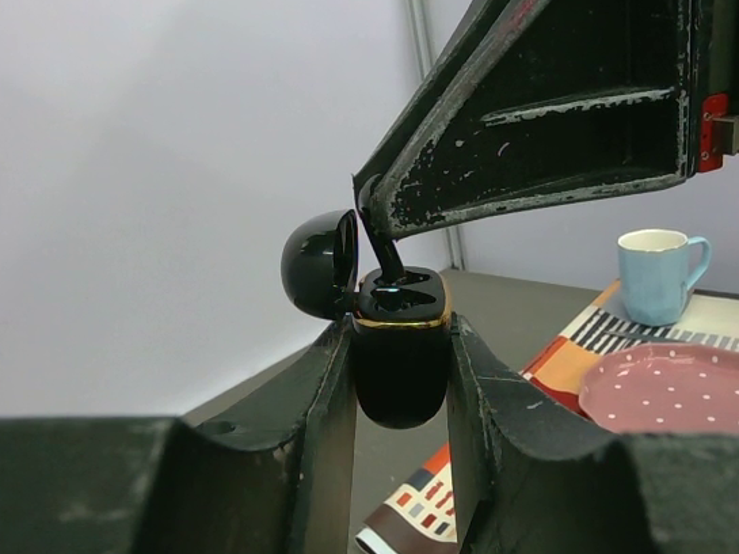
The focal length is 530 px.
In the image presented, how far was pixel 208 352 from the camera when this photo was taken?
77.3 cm

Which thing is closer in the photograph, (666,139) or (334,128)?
(666,139)

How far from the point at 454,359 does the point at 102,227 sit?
655 mm

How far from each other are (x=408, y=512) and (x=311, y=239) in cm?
41.0

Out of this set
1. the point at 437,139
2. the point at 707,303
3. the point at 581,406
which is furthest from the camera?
the point at 707,303

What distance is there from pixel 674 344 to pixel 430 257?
0.535m

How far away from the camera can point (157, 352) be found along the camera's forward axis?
28.60 inches

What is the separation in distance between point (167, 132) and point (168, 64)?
0.086 metres

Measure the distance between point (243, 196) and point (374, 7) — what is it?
40.7cm

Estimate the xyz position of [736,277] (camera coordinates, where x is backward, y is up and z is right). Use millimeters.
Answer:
(-704, -1, 511)

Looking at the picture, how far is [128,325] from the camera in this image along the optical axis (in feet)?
2.288

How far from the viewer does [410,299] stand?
0.128 metres

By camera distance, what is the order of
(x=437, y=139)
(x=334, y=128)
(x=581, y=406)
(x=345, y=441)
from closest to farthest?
(x=345, y=441), (x=437, y=139), (x=581, y=406), (x=334, y=128)

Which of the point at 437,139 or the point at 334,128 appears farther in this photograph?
the point at 334,128

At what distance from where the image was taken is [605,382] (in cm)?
56.8

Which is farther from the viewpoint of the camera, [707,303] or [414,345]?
[707,303]

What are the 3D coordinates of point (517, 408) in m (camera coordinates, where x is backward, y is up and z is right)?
(-0.084, -0.021, 0.024)

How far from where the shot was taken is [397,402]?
0.403 ft

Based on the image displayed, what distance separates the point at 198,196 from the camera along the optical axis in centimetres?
73.6

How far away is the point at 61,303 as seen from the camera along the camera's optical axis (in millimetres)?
645

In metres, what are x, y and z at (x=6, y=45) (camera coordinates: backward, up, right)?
(-0.575, 0.247, -0.388)

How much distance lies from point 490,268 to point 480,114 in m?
0.936

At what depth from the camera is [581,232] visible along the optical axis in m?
0.859
